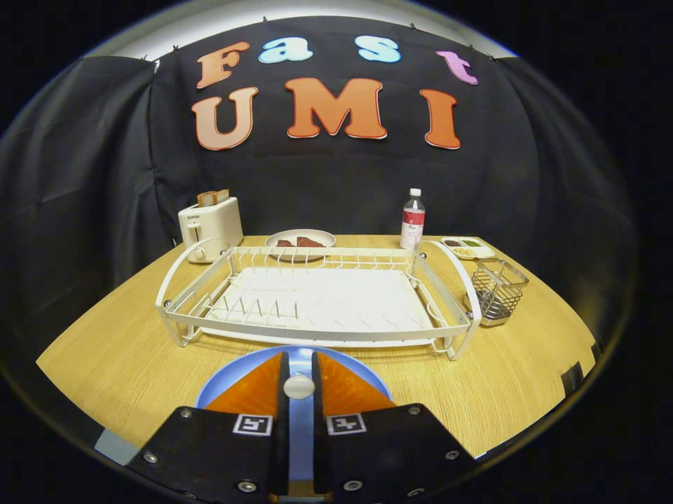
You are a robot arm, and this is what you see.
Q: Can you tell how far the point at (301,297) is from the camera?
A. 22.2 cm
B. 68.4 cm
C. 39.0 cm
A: C.
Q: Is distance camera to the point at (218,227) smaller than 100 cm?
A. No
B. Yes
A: B.
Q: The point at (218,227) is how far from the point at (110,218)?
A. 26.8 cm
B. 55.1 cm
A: B.
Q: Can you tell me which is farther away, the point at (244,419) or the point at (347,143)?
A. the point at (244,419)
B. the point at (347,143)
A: B.
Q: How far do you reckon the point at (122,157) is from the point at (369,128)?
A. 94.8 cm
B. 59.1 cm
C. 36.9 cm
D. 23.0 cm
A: A.
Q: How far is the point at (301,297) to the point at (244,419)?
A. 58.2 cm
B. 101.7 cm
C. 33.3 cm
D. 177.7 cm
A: C.
